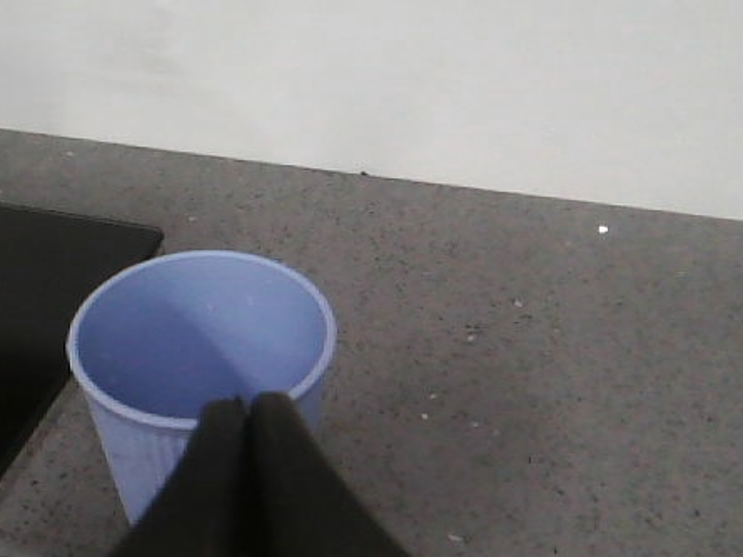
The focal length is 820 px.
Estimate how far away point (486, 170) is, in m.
0.51
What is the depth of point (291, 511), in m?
0.08
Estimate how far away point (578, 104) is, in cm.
47.9
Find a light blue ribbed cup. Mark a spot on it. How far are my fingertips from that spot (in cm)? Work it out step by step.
Where the fingertips would meet: at (258, 457), depth ≈ 11.7 cm
Light blue ribbed cup: at (189, 329), depth ≈ 29.5 cm
Ahead = object depth - fingertip depth = 29.5 - 11.7 = 17.8 cm
Right of the fingertips ≈ -2.4 cm
Down from the fingertips ≈ 0.2 cm
Distance = √(ahead² + right² + down²) = √(17.8² + (-2.4)² + 0.2²) = 18.0 cm
